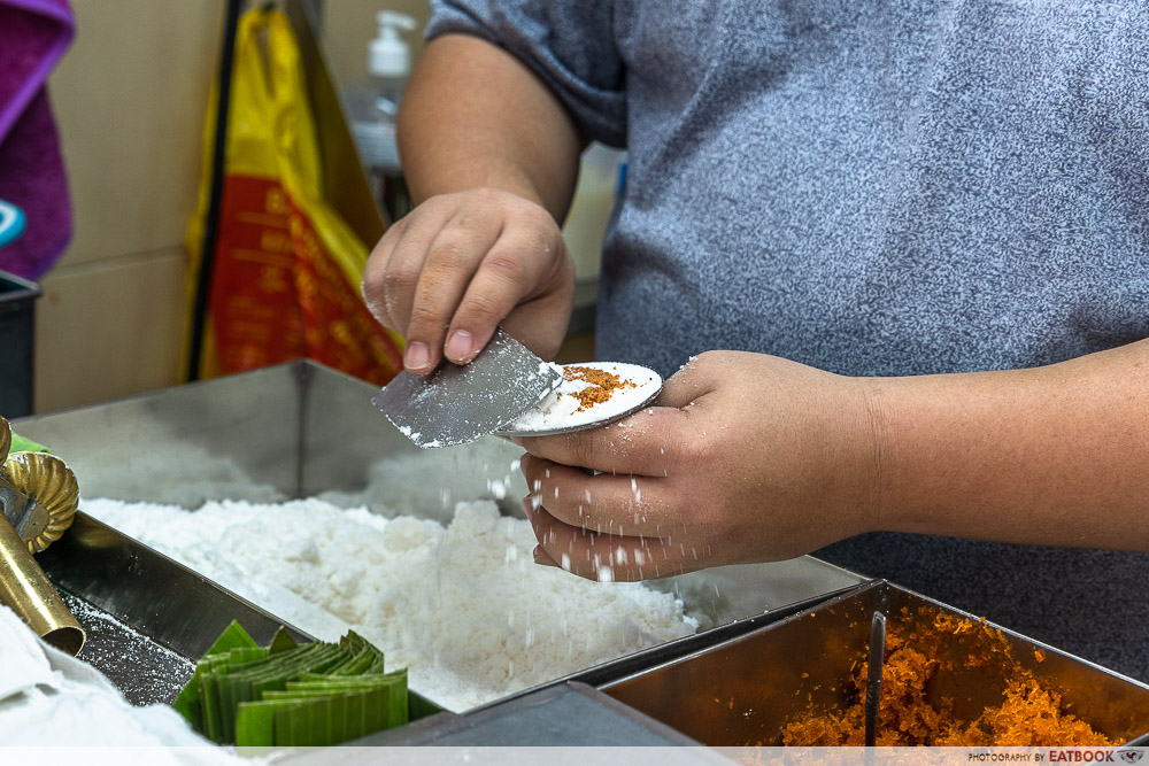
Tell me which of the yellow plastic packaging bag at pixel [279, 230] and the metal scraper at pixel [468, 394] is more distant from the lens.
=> yellow plastic packaging bag
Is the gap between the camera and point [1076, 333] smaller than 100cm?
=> Yep.
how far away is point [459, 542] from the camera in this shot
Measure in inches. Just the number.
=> 30.9
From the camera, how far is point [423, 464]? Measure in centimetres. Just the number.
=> 85.1
